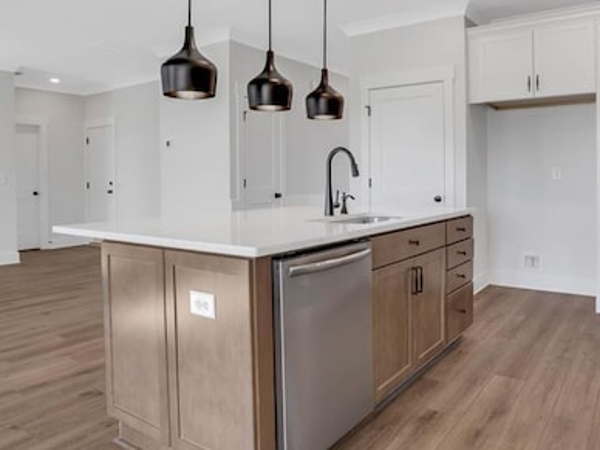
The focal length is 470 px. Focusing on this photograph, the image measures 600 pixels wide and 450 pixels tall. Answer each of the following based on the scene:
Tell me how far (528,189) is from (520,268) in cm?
78

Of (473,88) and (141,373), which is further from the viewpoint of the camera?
(473,88)

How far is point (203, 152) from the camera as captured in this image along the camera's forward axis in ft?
17.2

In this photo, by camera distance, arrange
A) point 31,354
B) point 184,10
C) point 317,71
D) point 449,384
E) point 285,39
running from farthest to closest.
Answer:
1. point 317,71
2. point 285,39
3. point 184,10
4. point 31,354
5. point 449,384

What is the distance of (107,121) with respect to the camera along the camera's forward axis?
7.88 metres

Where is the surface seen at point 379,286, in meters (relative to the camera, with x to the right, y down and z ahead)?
(0.38, 0.28, 2.19)

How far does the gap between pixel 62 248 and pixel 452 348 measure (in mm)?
6939

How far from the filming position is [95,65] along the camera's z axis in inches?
254

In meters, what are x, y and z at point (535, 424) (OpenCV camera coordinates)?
(1.09, 0.92, 2.15)

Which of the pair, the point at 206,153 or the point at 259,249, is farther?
the point at 206,153

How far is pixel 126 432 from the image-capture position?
224 cm

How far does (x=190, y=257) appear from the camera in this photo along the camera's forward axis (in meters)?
1.76

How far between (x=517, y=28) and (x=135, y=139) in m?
5.81

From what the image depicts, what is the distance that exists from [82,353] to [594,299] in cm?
410

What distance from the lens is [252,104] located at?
2.63 meters

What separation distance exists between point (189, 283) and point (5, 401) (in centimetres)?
162

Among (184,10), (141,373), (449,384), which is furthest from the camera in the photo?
(184,10)

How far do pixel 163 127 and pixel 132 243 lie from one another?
12.9ft

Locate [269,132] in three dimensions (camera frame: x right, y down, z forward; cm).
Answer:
(-34, -109, 550)

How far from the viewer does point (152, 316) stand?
1937 mm

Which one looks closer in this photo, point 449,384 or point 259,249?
point 259,249

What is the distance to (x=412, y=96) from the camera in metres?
4.19

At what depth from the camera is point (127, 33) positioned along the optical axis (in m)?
4.97
